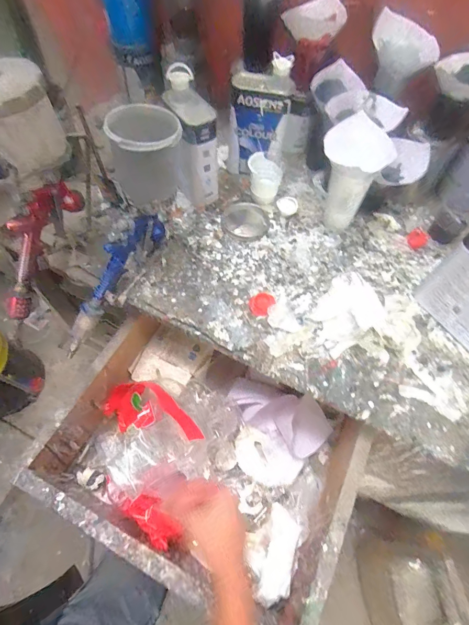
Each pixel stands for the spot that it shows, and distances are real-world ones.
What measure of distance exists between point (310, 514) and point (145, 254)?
0.558 m

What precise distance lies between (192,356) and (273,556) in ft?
1.282

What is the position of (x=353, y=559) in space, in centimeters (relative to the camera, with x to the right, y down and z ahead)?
(37.8, 78.6, 109.3)

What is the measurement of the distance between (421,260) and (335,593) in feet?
3.479

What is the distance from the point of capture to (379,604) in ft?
3.337

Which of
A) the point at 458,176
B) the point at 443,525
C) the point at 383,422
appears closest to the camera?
the point at 383,422

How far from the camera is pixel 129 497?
56.2 cm

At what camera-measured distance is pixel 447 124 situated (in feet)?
2.072

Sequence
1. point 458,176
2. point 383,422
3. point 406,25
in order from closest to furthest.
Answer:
point 383,422
point 406,25
point 458,176

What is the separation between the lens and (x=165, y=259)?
25.39 inches

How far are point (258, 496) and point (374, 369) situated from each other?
328 mm

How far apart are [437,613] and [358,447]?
57.5 cm

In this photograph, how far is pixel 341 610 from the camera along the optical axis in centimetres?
105.3

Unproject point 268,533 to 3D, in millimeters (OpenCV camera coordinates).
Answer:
(62, 400, 621)

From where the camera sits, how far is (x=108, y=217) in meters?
0.712

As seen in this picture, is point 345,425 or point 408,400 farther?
point 345,425

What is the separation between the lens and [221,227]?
68.9 cm

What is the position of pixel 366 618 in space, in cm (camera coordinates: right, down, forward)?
(39.3, 91.2, 102.1)

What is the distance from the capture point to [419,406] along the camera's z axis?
0.527 metres

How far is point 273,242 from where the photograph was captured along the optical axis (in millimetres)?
678

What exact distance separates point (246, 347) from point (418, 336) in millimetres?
291

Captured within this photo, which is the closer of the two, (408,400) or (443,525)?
(408,400)

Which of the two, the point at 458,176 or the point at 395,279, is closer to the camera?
the point at 395,279
